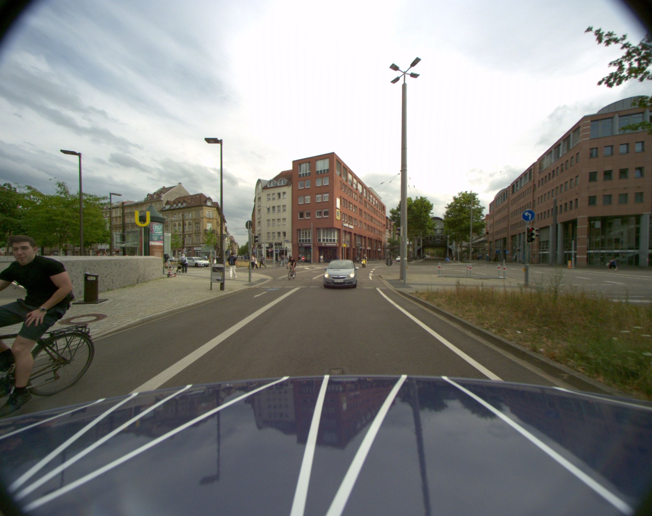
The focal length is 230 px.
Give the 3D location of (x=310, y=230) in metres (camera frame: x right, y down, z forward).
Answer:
(-3.96, -6.92, 53.54)

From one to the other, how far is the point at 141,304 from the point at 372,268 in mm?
20550

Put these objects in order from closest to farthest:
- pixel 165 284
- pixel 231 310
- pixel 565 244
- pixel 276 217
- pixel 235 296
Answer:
pixel 231 310 < pixel 235 296 < pixel 165 284 < pixel 565 244 < pixel 276 217

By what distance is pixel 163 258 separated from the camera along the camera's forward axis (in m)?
17.9

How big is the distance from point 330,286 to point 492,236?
88.9 meters

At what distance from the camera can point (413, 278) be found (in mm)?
15053

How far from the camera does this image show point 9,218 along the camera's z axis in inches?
832

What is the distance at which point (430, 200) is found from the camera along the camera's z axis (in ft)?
168

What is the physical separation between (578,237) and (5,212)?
66537mm

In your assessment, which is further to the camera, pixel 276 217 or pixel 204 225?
pixel 204 225

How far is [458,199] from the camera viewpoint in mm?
57689

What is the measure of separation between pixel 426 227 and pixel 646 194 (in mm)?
29532

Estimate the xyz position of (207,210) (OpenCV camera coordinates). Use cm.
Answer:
(-3292, -1369, 6300)

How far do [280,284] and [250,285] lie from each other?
1.87 m

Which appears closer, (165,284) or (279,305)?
(279,305)

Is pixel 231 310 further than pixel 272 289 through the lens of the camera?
No

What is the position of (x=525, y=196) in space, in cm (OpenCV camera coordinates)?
(4376, -1407, 5057)

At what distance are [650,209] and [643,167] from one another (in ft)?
17.4

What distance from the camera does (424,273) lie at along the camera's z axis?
18828mm

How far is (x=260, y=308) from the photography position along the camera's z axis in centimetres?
787

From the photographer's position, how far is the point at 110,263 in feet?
31.2

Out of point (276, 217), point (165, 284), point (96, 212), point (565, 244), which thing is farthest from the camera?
point (276, 217)

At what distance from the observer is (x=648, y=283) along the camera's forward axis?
1324cm
